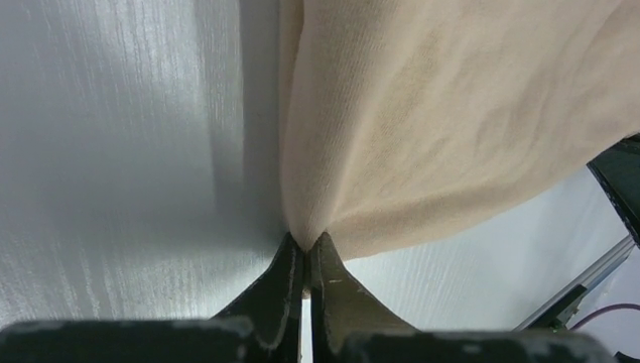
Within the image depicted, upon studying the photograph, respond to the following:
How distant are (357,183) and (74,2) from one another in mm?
95

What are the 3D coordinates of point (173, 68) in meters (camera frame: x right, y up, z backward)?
(-0.032, 0.025, -0.095)

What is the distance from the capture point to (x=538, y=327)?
462mm

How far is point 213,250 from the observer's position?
129 mm

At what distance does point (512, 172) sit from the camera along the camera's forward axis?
210 mm

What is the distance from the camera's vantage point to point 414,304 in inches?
9.61

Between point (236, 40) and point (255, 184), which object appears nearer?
point (236, 40)

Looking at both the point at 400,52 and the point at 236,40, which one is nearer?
the point at 236,40

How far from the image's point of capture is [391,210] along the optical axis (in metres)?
0.166

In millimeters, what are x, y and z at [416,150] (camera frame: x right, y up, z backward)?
(35, 11, -157)

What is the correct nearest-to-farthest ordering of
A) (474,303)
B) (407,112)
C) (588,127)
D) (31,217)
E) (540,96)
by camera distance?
1. (31,217)
2. (407,112)
3. (540,96)
4. (588,127)
5. (474,303)

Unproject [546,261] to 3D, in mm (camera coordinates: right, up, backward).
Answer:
(199, -70, -383)

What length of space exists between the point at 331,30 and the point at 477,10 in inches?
2.38

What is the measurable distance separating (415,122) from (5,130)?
11.6cm

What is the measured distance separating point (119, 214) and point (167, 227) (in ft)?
0.046

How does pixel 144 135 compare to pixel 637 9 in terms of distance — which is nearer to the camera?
pixel 144 135

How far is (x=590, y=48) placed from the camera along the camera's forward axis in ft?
0.667

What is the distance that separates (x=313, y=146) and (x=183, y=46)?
4.6cm

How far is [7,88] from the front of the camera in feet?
0.256

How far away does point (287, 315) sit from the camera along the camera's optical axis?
8.0 cm

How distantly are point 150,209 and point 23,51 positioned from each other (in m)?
0.045

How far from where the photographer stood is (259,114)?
0.115 m

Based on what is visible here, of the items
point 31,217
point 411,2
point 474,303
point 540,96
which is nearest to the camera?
point 31,217
